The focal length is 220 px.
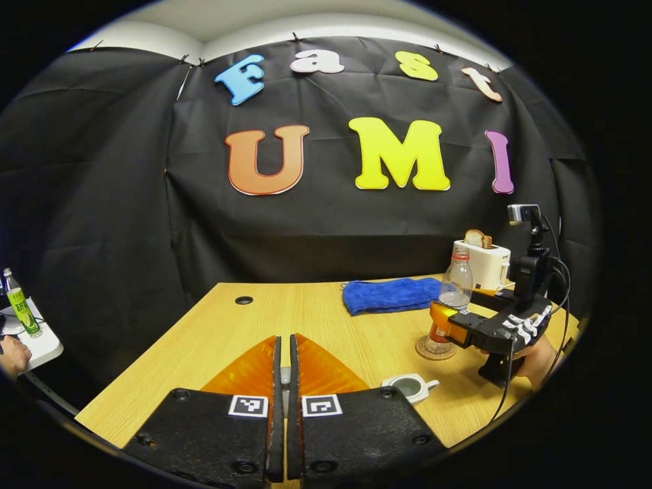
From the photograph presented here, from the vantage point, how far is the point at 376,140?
63.5cm

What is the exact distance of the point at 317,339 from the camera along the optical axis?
39.9 cm

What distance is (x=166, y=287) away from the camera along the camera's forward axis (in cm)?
62.4

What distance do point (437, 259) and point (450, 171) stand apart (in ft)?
1.14

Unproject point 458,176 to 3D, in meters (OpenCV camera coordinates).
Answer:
(0.478, -0.263, 0.628)

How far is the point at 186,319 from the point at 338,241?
0.51 m

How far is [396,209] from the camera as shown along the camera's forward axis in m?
0.67

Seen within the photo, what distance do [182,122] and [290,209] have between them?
2.051 feet

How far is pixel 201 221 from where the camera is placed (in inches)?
26.54

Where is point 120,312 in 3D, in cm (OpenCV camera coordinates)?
(-66.2, 26.2, 43.9)

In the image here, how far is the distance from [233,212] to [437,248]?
706mm

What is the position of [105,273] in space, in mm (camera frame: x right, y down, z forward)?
(-668, 101, 402)

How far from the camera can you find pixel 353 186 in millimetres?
668

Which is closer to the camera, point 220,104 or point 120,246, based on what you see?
point 120,246

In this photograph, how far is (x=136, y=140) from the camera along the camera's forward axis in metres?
0.46

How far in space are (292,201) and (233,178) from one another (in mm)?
228

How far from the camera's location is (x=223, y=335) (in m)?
0.38

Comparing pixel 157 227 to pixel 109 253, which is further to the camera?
pixel 157 227

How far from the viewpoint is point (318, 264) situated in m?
0.71

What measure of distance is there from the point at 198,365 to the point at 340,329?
0.983 ft

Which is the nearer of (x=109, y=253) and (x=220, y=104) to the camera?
(x=109, y=253)
